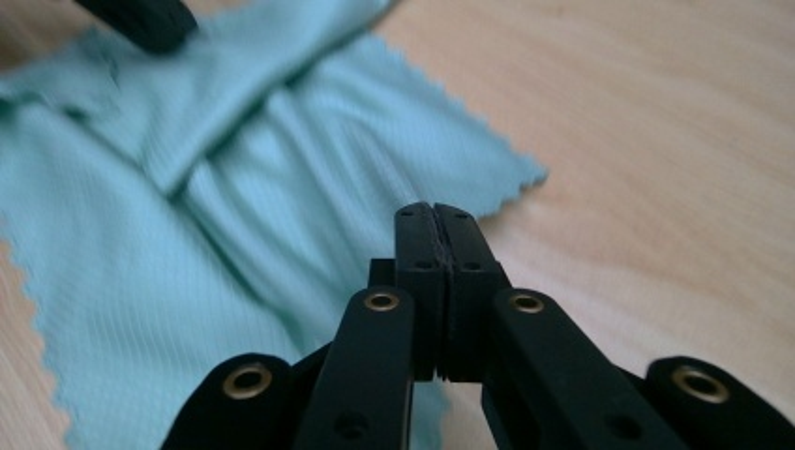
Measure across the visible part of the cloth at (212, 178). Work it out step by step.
Real size ≈ 16.9 cm
Opposite edges: (27, 294), (402, 62)
Size in the image = √((402 − 27)² + (294 − 62)²) = 441 px
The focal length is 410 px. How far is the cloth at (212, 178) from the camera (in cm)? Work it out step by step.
Distance from the camera = focal length × real size / size in the image = 410 × 16.9 / 441 = 15.7 cm
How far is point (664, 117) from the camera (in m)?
0.18
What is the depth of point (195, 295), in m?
0.12
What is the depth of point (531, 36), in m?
0.20
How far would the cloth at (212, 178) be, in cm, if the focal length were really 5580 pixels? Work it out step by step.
Distance from the camera = focal length × real size / size in the image = 5580 × 16.9 / 441 = 213.8 cm
